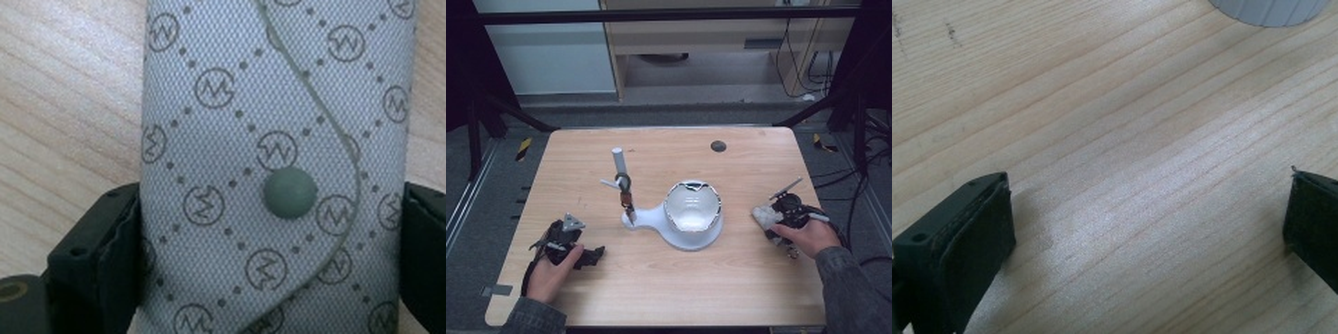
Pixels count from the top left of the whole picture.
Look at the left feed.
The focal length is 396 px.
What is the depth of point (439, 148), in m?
0.108
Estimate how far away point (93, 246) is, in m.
0.065
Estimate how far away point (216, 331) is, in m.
0.075
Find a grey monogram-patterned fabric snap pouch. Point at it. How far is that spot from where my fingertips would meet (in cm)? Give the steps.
Where the fingertips would meet: at (268, 206), depth ≈ 11.2 cm
Grey monogram-patterned fabric snap pouch: at (274, 175), depth ≈ 7.3 cm
Ahead = object depth − fingertip depth = 7.3 − 11.2 = -3.9 cm
Right of the fingertips ≈ -0.2 cm
Down from the fingertips ≈ -0.8 cm
Distance = √(ahead² + right² + down²) = √((-3.9)² + (-0.2)² + (-0.8)²) = 4.0 cm
